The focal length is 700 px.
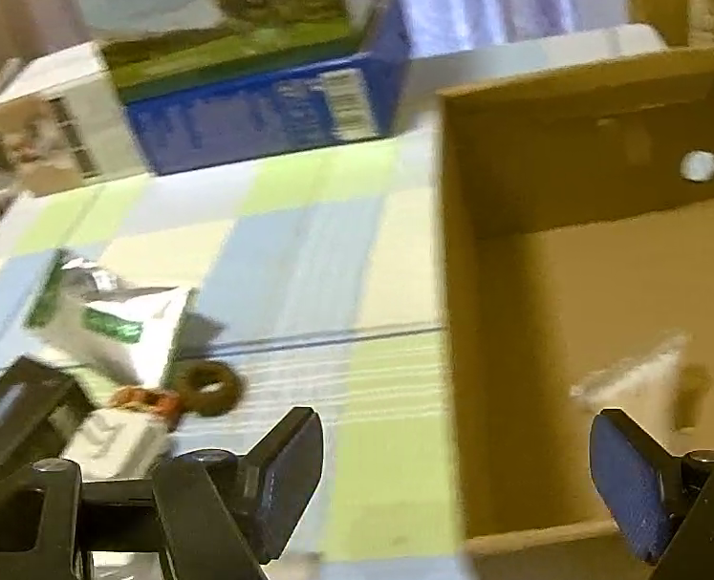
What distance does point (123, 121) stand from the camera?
0.738m

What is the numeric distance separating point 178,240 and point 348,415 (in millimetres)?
296

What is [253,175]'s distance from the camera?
711mm

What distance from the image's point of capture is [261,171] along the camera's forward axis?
0.713m

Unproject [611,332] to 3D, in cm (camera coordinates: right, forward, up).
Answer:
(15.8, 42.7, -2.8)

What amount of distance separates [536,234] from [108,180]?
0.512 m

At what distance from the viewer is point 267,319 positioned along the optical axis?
0.537 metres

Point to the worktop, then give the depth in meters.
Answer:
(325, 223), 0.610 meters

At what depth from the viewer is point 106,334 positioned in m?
0.525

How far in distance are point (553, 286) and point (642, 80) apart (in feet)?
0.499

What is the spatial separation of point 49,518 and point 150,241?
2.041 feet

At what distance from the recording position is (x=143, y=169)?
2.562 ft

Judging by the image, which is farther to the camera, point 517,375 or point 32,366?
point 32,366

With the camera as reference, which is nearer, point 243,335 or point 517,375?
point 517,375

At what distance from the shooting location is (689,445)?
0.348m

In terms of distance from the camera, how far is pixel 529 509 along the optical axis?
34.8 cm

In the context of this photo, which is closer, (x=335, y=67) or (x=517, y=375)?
(x=517, y=375)

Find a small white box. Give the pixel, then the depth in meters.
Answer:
(119, 438), 0.443 meters

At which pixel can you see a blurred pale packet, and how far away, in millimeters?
[636, 380], 362 millimeters

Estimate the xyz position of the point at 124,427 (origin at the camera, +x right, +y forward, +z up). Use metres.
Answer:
(-0.154, 0.449, -0.090)
